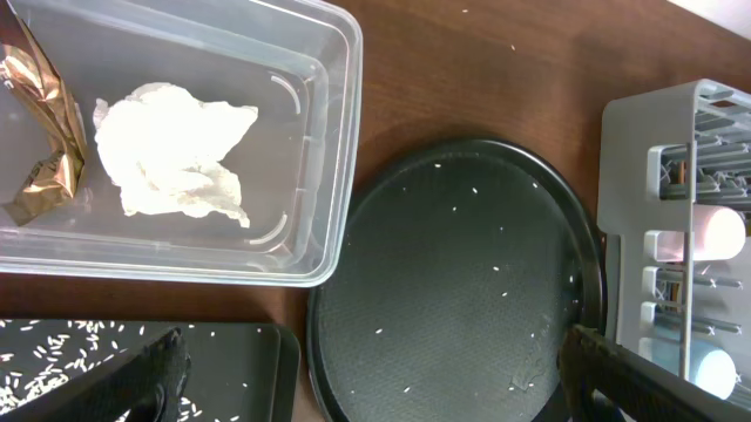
Is the white tissue positioned to the left or right of the gripper in this frame? Return JSON. Answer: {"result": "left"}
Camera distance of the white tissue (meters)? A rough figure will do. Return JSON. Answer: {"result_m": 0.28}
